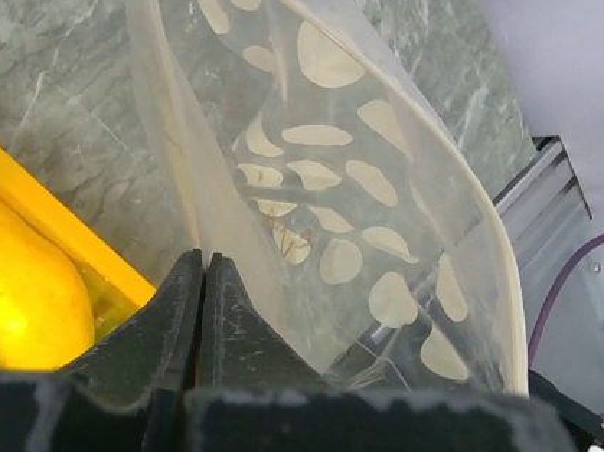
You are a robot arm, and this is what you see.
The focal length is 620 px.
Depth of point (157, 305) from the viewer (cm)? 10.5 centimeters
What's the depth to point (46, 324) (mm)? 273 millimeters
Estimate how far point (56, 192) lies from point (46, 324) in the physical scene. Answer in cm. 8.3 centimeters
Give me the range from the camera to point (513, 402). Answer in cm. 3.6 centimeters
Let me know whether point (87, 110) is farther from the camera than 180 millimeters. yes
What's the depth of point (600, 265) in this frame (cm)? 62.6 centimeters
